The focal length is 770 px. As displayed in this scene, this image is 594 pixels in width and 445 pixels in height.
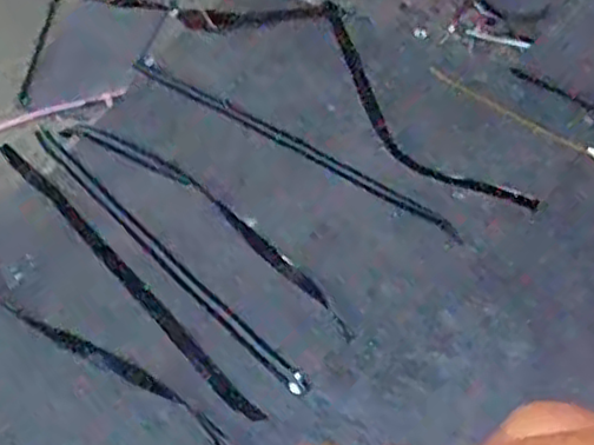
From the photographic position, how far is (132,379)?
745 mm

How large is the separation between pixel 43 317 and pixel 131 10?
49.8cm

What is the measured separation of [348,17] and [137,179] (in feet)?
1.377

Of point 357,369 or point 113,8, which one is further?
point 113,8

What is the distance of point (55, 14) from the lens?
1.081 metres

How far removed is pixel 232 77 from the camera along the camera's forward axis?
1.002 m

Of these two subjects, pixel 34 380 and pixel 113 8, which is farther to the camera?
pixel 113 8

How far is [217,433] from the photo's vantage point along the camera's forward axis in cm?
71.2

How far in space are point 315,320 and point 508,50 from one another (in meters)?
0.471

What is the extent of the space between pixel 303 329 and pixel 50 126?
1.430ft

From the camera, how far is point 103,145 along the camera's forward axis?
93.2cm

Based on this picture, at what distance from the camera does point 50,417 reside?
28.64 inches

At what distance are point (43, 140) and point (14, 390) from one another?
0.333 m

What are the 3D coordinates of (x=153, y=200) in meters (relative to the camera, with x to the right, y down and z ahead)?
(-0.160, -0.024, 0.864)

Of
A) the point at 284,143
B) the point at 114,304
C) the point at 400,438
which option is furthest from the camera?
the point at 284,143

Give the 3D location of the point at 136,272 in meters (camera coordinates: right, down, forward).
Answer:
(-0.169, 0.053, 0.813)

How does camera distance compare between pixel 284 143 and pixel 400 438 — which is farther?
pixel 284 143

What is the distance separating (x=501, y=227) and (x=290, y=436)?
0.313 metres

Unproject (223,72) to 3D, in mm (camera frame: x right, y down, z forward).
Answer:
(-96, -196, 1005)

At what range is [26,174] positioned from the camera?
908mm

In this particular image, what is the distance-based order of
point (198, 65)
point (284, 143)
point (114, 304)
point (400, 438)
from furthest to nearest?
point (198, 65) → point (284, 143) → point (114, 304) → point (400, 438)

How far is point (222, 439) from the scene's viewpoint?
0.710m

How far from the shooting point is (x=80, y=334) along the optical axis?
2.538 feet
